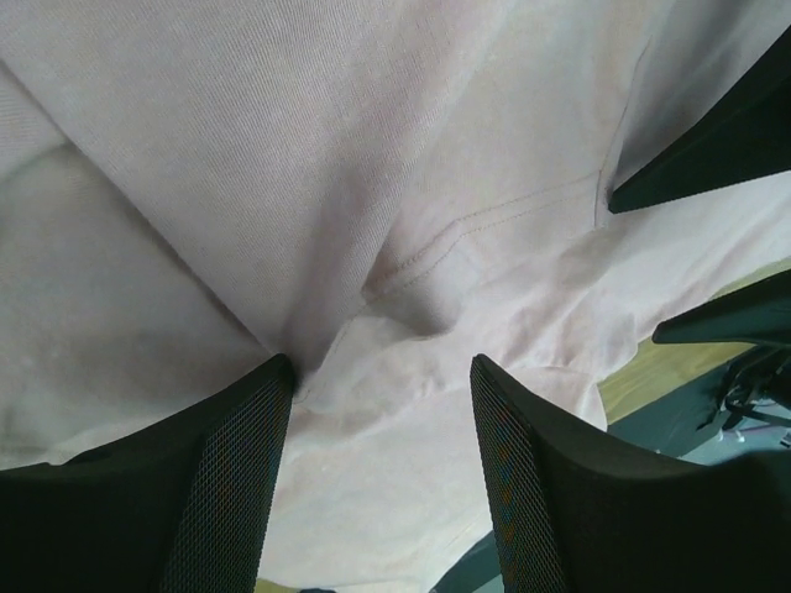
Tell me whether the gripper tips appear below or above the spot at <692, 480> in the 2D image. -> above
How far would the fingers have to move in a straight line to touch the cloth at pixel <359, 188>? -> 51 millimeters
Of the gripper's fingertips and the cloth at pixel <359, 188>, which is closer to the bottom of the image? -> the gripper's fingertips
